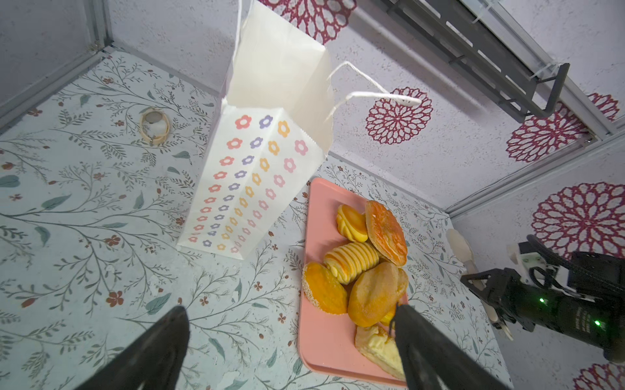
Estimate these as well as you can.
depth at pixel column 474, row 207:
80cm.
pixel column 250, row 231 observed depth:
31cm.
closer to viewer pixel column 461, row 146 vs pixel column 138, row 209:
Pixel column 138, row 209.
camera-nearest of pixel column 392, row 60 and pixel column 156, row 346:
Pixel column 156, row 346.
